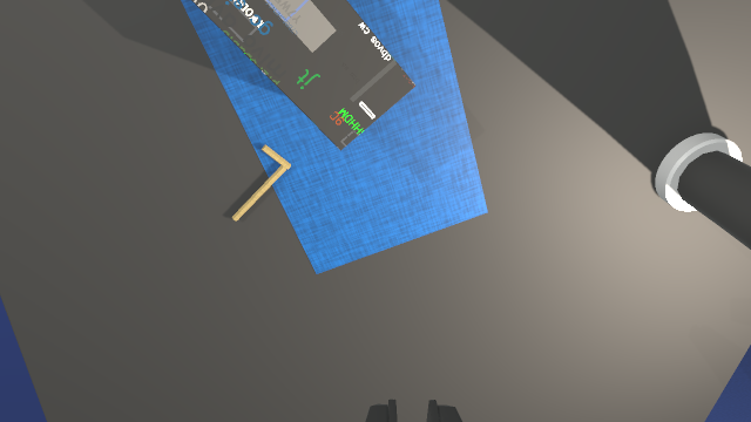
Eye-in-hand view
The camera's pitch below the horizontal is 58°.
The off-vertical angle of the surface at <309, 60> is 90°.
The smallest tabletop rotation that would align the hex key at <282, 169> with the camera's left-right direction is 44°.
